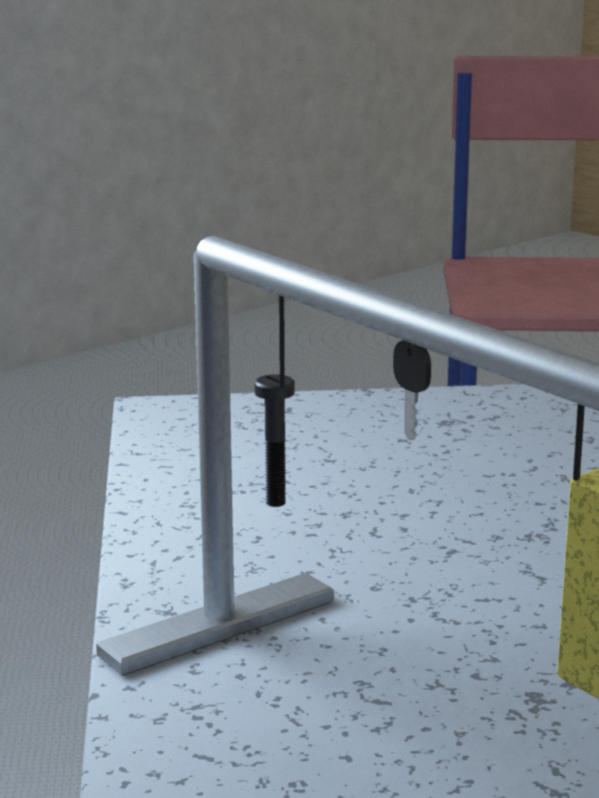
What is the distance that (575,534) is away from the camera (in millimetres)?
644

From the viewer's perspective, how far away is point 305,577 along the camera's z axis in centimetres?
96.8

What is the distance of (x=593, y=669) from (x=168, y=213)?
335.9 cm

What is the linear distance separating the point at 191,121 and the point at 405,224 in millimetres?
930

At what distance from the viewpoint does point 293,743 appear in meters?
0.80

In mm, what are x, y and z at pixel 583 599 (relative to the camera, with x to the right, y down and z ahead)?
(126, 89, 648)

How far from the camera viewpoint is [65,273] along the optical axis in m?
3.74

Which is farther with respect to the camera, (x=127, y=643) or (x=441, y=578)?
(x=441, y=578)

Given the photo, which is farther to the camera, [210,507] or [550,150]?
[550,150]

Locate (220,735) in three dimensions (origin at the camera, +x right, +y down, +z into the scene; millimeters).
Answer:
(-44, 187, 811)

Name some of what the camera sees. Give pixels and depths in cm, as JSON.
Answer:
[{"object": "bolt", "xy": [274, 434], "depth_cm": 82.5}]

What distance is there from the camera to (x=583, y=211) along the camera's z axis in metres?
5.09

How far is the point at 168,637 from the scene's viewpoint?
2.927 ft

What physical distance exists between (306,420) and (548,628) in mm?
411

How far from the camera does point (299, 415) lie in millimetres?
1297

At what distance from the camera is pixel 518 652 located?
0.90m

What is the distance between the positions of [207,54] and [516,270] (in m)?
1.44

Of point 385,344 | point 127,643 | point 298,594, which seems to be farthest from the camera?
point 385,344
